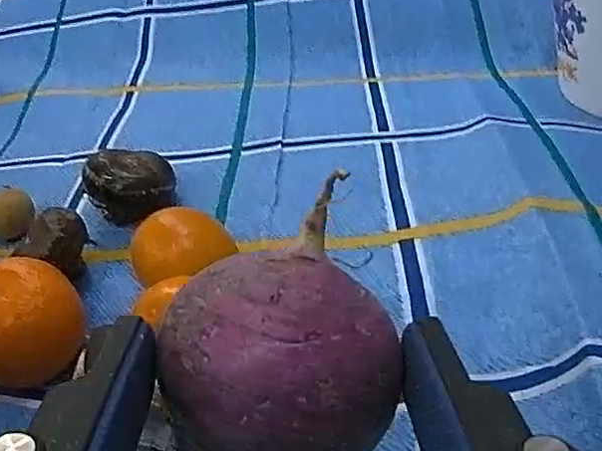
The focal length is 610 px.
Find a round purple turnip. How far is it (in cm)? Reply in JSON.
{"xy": [275, 351], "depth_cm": 10.0}
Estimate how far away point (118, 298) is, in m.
0.227
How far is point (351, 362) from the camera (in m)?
0.102
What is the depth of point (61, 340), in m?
0.185
